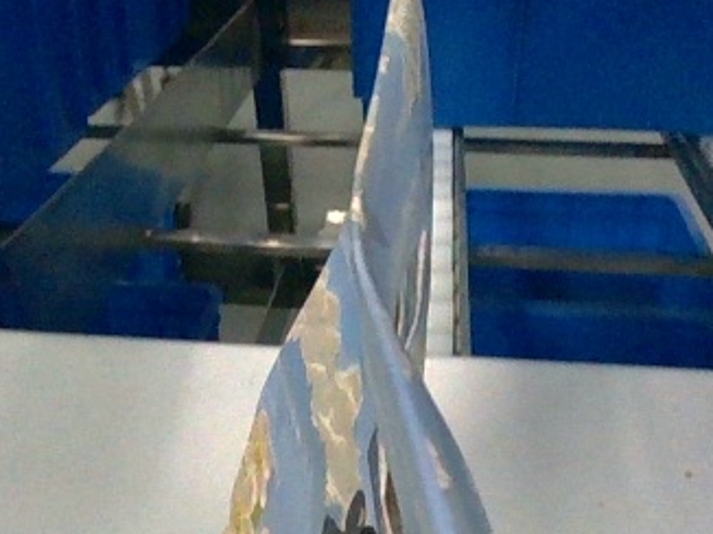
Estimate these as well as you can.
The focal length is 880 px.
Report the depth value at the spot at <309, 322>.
Close to 13.9 centimetres.
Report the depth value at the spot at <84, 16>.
Close to 74.5 centimetres.
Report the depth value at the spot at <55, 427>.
Close to 34.9 centimetres.
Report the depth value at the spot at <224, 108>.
Close to 90.5 centimetres.
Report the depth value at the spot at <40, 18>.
Close to 66.0 centimetres.
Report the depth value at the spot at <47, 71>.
Close to 67.7 centimetres.
